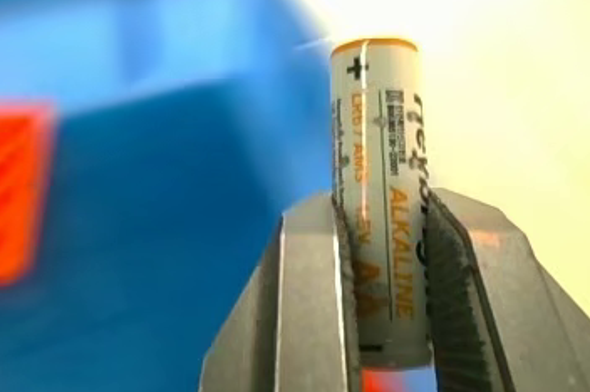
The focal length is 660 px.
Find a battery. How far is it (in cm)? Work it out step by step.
Pixel: (379, 134)
Edges: (377, 38), (384, 367)
Apparent size = sqrt((384 - 377)^2 + (367 - 38)^2) = 329 px
Physical size ≈ 4.8 cm
Depth = focal length * physical size / apparent size = 660 * 4.8 / 329 = 9.6 cm
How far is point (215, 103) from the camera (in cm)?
24.3
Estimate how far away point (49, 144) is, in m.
0.223
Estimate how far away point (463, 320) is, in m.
0.071
